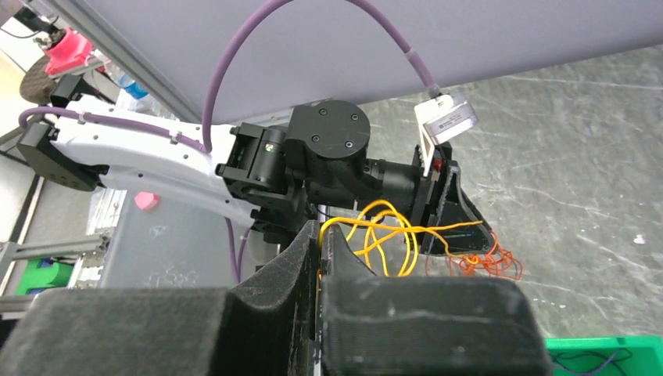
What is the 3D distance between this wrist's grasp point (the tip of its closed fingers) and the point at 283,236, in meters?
0.346

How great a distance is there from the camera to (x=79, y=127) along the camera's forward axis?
0.336 metres

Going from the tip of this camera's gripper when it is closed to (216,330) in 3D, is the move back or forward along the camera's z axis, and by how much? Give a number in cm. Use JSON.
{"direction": "back", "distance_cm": 11.8}

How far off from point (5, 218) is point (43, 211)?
0.176 metres

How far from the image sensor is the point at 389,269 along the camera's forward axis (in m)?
0.526

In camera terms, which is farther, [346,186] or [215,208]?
[215,208]

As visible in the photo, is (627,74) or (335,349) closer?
(335,349)

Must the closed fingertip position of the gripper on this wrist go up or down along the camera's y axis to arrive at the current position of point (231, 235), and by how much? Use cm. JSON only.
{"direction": "down", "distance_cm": 5.4}

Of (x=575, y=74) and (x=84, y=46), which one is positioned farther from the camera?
(x=84, y=46)

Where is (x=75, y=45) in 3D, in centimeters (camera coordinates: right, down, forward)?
(-85.7, -46.1, 109.6)

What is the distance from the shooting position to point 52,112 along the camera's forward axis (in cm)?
33.1

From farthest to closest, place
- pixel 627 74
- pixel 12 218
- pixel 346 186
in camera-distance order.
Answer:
1. pixel 12 218
2. pixel 627 74
3. pixel 346 186

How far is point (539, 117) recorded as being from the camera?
0.562 m

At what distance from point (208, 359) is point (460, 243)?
1.155ft

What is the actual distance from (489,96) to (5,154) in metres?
2.827

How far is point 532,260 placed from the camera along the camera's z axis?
470mm

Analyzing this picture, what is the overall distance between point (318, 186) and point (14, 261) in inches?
35.47

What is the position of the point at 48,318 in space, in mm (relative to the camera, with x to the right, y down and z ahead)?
(-27, 12, 31)

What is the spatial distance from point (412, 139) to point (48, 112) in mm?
510

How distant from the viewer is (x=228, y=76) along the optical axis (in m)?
0.669

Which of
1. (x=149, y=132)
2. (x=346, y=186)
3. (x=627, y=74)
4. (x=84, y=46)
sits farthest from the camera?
(x=84, y=46)

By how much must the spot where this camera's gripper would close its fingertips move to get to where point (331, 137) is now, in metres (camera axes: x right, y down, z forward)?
(0.001, -0.058, 0.123)

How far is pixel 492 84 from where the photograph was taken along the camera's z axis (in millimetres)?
618

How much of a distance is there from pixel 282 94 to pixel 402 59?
0.836 ft

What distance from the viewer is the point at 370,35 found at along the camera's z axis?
22.69 inches

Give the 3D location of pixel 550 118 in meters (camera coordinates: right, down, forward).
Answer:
(0.351, -0.111, 0.554)

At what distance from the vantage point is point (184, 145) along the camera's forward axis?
0.350 metres
